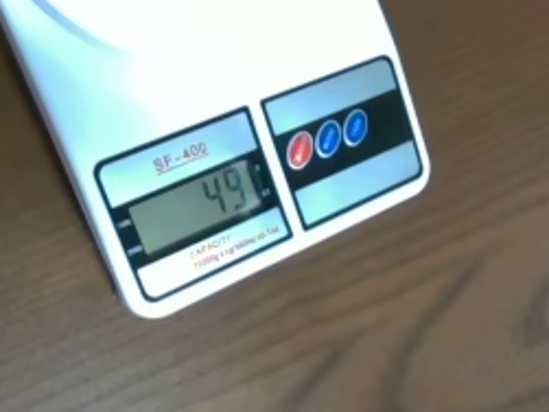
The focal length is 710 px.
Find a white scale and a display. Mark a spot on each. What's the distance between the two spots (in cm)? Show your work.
White scale: pixel (222, 97), depth ~ 27.4 cm
Display: pixel (217, 198), depth ~ 27.8 cm
Offset in the image plane ~ 3.8 cm
Depth offset = 27.8 - 27.4 = 0.4 cm
Distance = sqrt(offset in the image plane**2 + depth offset**2) = sqrt(3.8**2 + 0.4**2) = 3.8 cm
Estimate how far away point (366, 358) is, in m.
0.320
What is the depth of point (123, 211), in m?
0.261
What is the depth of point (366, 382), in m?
0.319
